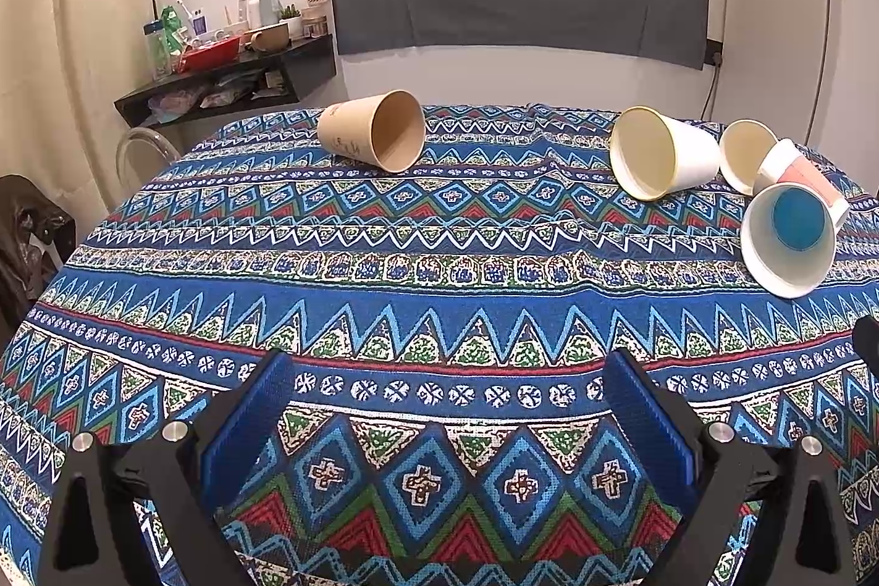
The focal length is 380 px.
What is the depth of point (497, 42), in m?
0.971
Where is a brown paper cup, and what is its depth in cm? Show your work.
Pixel: (401, 128)
Opposite edges: (323, 147), (424, 125)
Size in the image = √((424 − 323)² + (147 − 125)²) = 103 px
True size ≈ 9.5 cm
Distance = focal length × true size / size in the image = 380 × 9.5 / 103 = 35.0 cm
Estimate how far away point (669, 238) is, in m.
0.235
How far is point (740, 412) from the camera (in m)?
0.127
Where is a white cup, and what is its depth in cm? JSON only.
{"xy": [658, 155], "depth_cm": 26.1}
